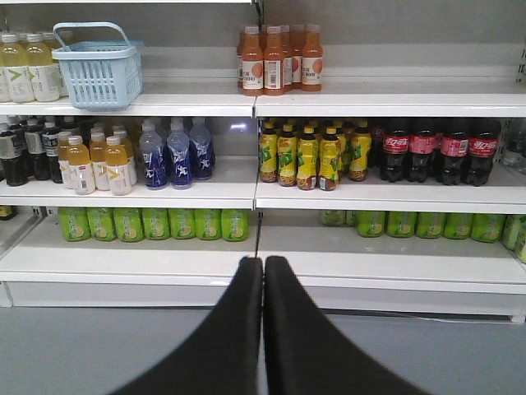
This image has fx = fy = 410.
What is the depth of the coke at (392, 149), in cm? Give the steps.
Actual span ≈ 7.5 cm
Endpoints: (383, 149), (407, 151)
Span in the image = √((407 − 383)² + (151 − 149)²) = 24 px
Depth = focal length × actual span / span in the image = 410 × 7.5 / 24 = 128.1 cm
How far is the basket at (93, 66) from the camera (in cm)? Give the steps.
Actual span ≈ 22.8 cm
Endpoints: (60, 66), (140, 66)
Span in the image = 140 − 60 = 80 px
Depth = focal length × actual span / span in the image = 410 × 22.8 / 80 = 116.8 cm
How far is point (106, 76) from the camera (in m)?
1.071
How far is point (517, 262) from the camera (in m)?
1.378
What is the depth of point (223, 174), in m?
1.452
